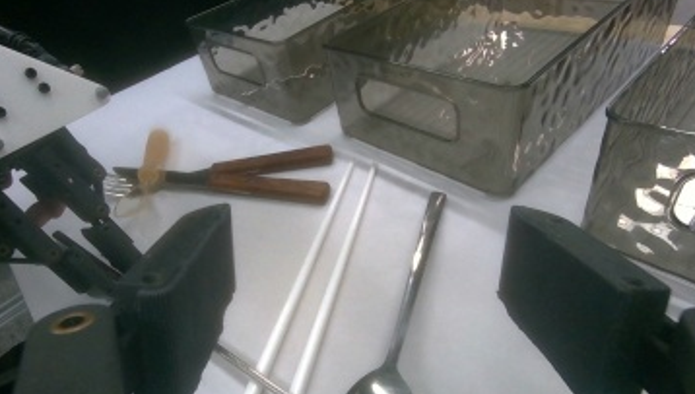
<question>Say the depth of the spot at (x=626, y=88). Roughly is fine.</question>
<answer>20 centimeters, roughly.</answer>
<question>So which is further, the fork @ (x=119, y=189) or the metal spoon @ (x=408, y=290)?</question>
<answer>the fork</answer>
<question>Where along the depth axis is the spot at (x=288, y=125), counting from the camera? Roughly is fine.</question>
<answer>I'd estimate 38 centimeters.</answer>
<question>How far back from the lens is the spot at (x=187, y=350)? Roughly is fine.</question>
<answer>Close to 7 centimeters.</answer>
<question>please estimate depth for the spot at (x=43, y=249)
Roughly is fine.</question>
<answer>About 21 centimeters.</answer>
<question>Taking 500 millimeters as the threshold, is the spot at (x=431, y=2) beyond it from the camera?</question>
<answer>No.</answer>
